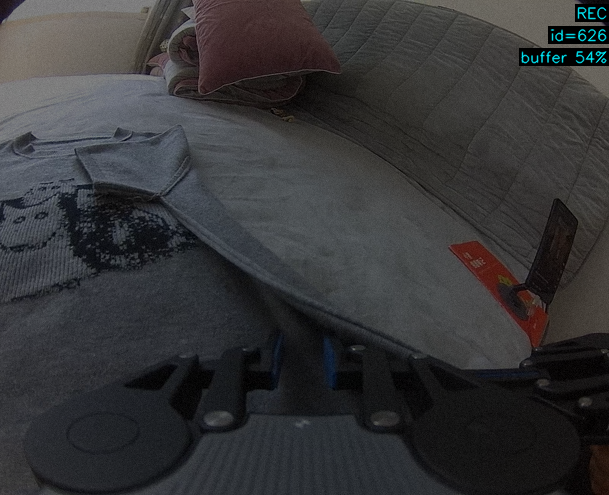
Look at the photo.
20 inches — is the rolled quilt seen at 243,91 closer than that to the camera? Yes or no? No
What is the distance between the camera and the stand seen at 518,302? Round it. 15 inches
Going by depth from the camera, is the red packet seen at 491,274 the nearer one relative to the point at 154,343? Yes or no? No
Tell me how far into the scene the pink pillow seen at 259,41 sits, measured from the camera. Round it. 23 inches
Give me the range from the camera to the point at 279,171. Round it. 17 inches
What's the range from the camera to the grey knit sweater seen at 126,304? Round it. 6 inches
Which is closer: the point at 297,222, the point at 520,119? The point at 297,222
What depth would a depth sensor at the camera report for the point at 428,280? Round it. 12 inches
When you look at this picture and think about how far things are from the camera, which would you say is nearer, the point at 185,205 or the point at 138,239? The point at 138,239
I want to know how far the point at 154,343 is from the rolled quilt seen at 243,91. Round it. 37 inches
